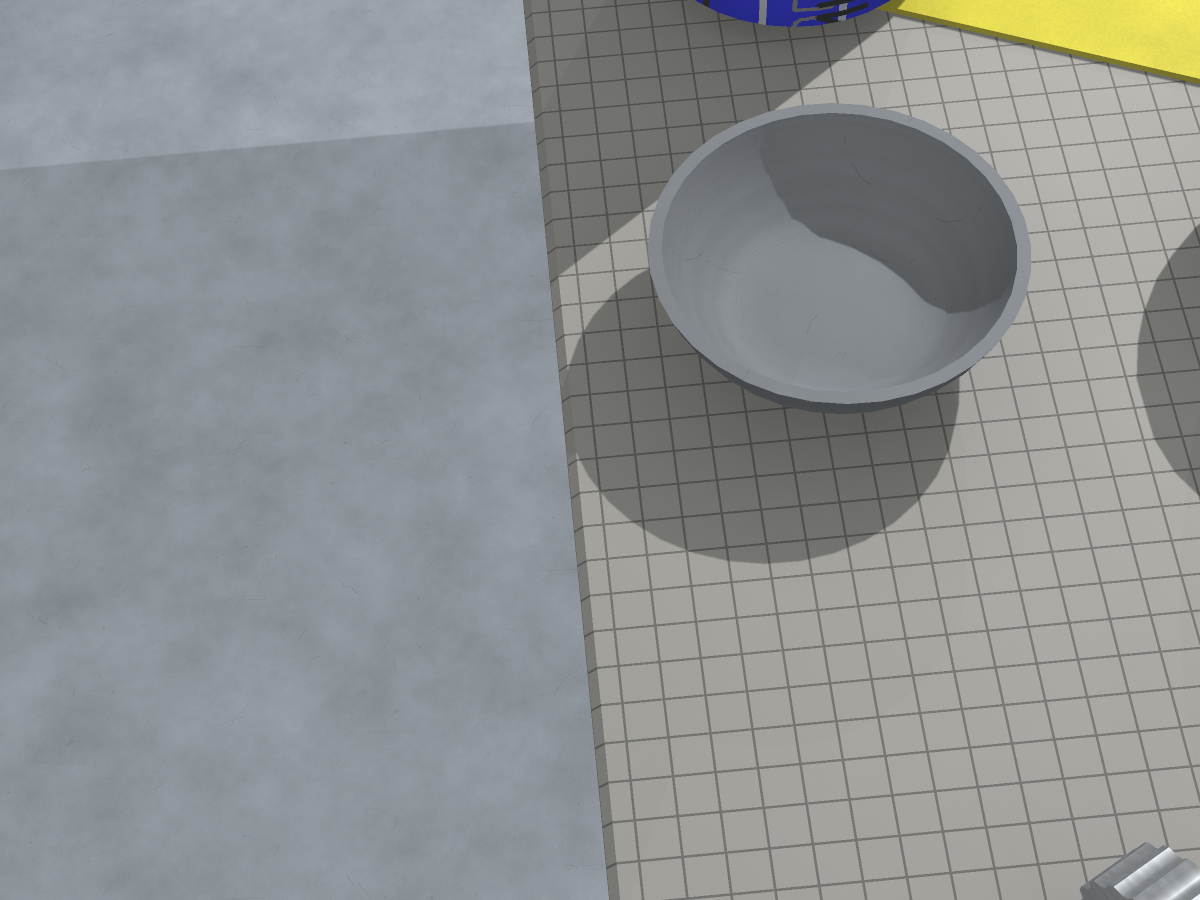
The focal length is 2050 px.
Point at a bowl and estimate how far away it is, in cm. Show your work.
Location: (839, 256)
Edges: (649, 258), (1030, 258)
Span in the image = 1030 − 649 = 381 px
Actual span ≈ 8.2 cm
Distance from the camera = focal length × actual span ÷ span in the image = 2050 × 8.2 ÷ 381 = 44.1 cm
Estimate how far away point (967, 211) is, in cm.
45.9
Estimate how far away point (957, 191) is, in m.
0.460
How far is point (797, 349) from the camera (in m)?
0.457
